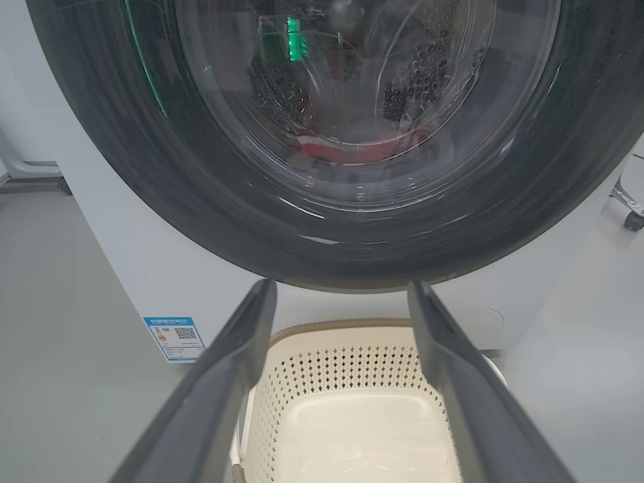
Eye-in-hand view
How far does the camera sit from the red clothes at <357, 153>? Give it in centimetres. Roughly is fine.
35 cm
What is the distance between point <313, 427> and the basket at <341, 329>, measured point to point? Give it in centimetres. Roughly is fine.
15 cm
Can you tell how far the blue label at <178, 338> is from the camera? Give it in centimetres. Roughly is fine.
47 cm
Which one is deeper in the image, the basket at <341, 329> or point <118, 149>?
The basket at <341, 329>
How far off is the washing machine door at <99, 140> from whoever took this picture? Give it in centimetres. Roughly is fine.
25 cm
